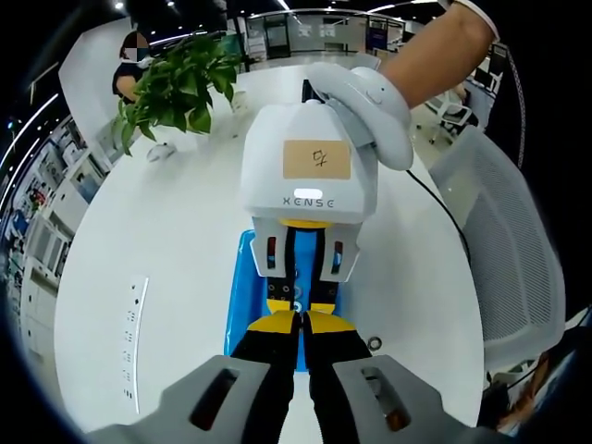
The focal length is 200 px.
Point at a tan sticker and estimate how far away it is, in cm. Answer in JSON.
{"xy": [309, 159], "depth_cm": 7.2}
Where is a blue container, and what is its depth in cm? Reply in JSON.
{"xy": [247, 307], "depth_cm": 22.9}
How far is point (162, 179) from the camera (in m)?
0.434
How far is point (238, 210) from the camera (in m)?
0.344
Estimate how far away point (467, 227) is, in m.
0.302
